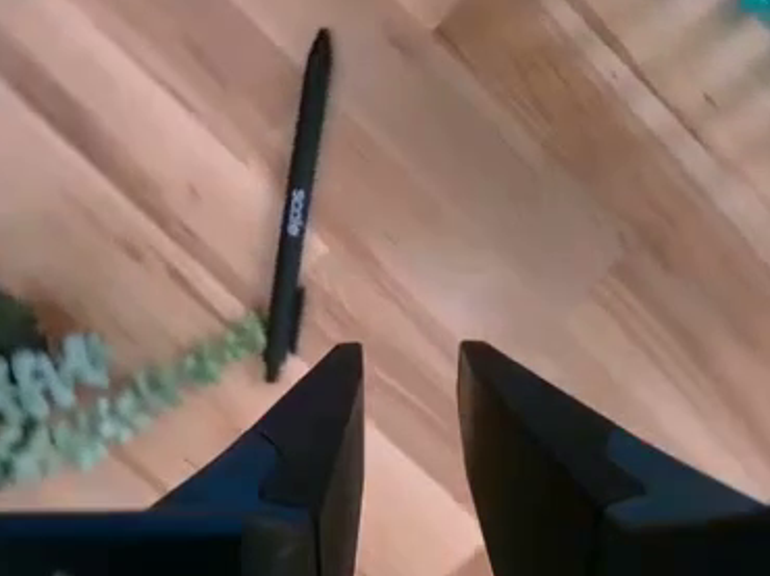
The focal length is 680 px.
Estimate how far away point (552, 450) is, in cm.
6.9
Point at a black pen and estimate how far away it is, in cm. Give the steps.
Position in the image: (288, 294)
Opposite edges: (276, 380), (325, 30)
Apparent span = √((325 − 276)² + (380 − 30)²) = 353 px
Real span ≈ 14.4 cm
Distance = focal length × real span ÷ apparent span = 680 × 14.4 ÷ 353 = 27.7 cm
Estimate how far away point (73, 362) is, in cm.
24.6
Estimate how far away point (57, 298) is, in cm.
28.9
